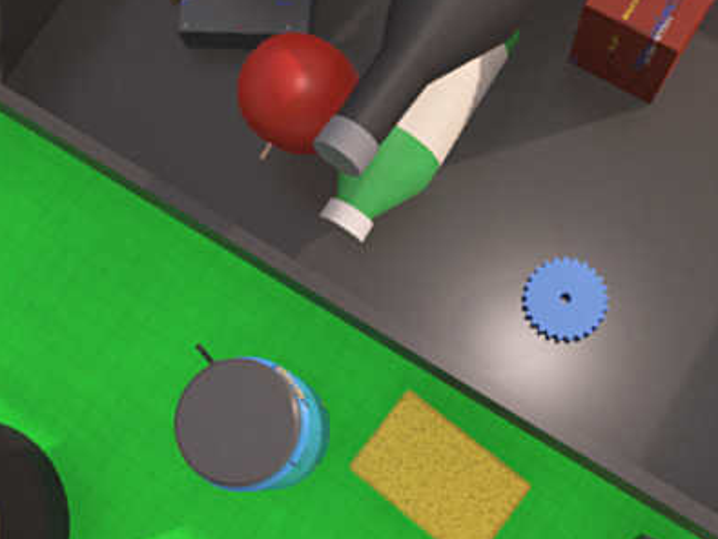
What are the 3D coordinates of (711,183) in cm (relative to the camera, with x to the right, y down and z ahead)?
(21.6, -5.3, 58.1)

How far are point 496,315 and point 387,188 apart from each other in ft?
0.341

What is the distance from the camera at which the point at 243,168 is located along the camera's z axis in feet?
2.010

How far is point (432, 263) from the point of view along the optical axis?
0.587 metres

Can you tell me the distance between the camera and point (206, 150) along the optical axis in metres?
0.618

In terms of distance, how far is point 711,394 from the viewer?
55.5 centimetres

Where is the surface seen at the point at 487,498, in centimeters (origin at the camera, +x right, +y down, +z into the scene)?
(7.0, 12.5, 52.2)

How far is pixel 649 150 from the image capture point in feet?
1.932

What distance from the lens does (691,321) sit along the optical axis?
0.565m

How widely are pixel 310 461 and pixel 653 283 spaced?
0.231 meters

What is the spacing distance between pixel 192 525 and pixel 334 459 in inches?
3.70

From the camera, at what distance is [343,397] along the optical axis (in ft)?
1.897

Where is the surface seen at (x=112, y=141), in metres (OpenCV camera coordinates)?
(-0.165, -0.086, 0.626)

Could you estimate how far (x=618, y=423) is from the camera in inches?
21.91

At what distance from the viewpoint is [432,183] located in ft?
1.962
